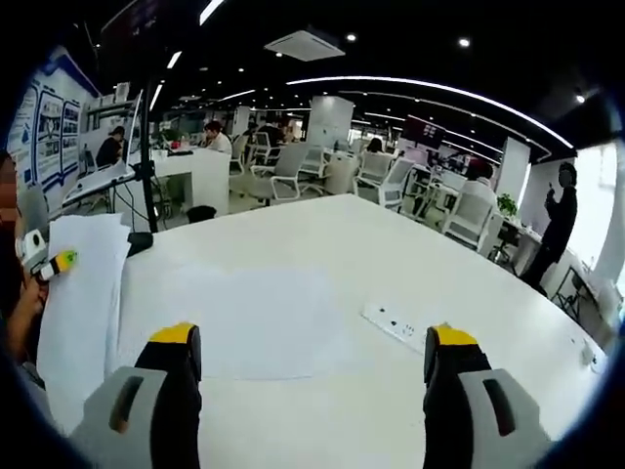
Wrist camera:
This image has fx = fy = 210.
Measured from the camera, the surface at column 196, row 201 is 68.8 inches away.
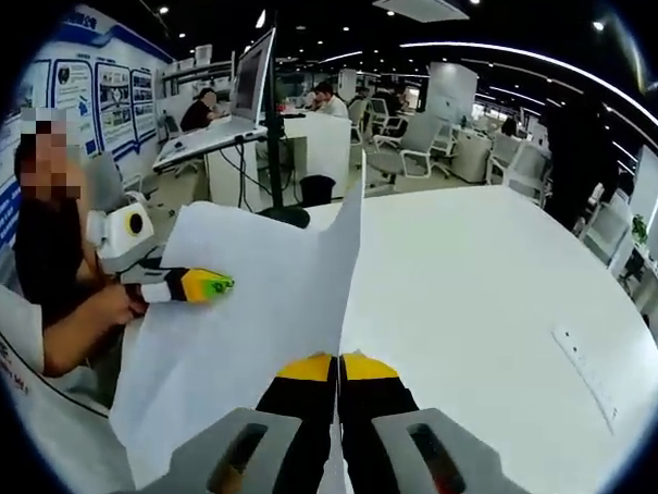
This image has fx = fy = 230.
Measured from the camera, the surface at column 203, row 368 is 7.3 inches away.
